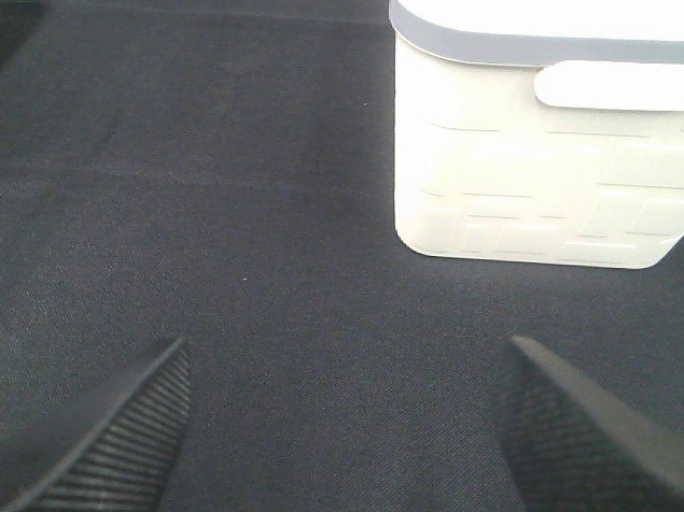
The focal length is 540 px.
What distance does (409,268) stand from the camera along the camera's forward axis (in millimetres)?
433

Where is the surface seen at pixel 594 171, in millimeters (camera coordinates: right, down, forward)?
(162, -55, 347)

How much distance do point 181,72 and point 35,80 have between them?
0.155 metres

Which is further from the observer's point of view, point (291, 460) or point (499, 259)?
point (499, 259)

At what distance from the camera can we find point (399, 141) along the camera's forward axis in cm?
38.2

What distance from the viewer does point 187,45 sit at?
0.621 metres

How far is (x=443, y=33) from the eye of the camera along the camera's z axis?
0.289m

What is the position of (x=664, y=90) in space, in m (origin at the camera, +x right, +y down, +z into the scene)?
(0.173, -0.089, 0.288)

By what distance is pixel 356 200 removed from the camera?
1.566ft

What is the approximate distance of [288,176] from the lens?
0.495 meters

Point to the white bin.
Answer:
[535,180]

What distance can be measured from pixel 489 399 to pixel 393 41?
437 millimetres

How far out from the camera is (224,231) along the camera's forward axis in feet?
1.494

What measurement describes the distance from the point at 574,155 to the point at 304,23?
429 mm

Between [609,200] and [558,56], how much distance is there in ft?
0.417

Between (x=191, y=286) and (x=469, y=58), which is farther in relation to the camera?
(x=191, y=286)

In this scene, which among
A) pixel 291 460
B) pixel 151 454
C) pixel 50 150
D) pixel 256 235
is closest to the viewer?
pixel 151 454

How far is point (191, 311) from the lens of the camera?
1.343 feet
